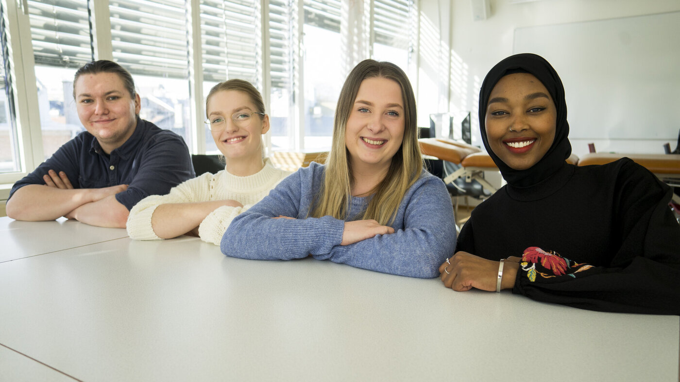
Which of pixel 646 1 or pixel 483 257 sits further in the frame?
pixel 646 1

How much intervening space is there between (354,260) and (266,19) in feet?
12.5

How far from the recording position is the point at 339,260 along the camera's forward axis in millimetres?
1150

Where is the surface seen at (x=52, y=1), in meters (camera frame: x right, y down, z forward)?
(-1.83, -1.20, 2.90)

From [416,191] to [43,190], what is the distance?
152 cm

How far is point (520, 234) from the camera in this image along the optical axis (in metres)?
1.13

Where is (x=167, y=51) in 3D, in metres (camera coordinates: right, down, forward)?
(-1.37, -1.11, 3.64)

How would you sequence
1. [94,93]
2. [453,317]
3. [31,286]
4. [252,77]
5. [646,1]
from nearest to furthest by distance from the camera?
[453,317], [31,286], [94,93], [252,77], [646,1]

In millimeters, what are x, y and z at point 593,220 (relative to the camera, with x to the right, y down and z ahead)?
(582, 69, 1048)

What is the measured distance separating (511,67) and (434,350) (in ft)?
2.34

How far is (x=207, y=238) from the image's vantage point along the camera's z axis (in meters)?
1.41

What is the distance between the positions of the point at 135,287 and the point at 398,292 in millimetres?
572

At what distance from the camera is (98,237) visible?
155 centimetres

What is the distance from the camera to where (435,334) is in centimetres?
74

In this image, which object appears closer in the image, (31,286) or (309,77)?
(31,286)

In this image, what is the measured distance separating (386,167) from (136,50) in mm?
2801

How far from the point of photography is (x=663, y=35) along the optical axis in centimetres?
529

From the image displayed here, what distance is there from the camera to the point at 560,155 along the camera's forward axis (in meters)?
1.09

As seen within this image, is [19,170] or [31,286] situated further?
[19,170]

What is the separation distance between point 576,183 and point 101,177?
1935 mm

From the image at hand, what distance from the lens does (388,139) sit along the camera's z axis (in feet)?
4.26

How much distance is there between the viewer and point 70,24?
299 centimetres

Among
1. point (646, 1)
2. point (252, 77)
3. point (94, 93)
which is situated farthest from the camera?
point (646, 1)
